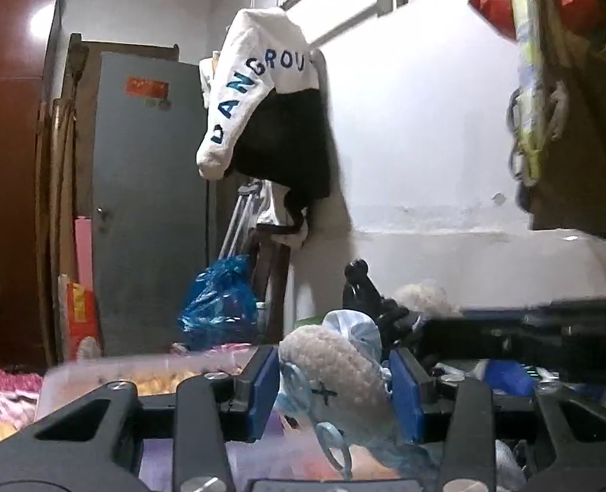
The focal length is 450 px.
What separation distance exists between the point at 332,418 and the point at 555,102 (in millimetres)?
553

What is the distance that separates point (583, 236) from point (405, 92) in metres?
0.649

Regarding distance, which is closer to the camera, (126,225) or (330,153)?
(330,153)

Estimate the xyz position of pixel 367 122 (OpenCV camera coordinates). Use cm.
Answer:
(19.4, -37.9, 131.3)

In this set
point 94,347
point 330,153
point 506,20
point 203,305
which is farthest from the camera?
point 94,347

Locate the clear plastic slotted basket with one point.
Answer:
(155, 369)

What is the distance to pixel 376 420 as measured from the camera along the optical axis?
0.455ft

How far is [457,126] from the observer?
1.007 m

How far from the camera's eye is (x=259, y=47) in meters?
1.319

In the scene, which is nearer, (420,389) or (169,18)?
(420,389)

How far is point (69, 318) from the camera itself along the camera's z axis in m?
2.211

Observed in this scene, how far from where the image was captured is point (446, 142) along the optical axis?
1.041m

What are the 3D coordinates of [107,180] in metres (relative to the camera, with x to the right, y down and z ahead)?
(-1.157, -0.386, 2.422)

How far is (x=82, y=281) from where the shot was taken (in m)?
2.425

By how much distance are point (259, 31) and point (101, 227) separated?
1627 millimetres

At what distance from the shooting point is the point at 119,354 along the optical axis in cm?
248.7

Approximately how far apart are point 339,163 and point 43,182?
1.728m

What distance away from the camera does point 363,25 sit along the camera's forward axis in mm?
1308
